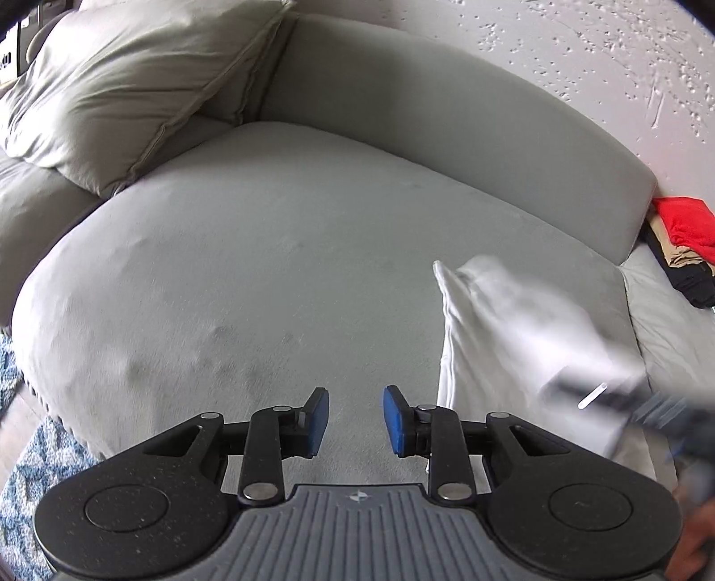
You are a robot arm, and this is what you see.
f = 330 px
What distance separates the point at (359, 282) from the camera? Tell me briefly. Roughly 0.310 metres.
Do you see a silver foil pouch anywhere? No.
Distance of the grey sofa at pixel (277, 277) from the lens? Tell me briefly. 0.286 metres or so.
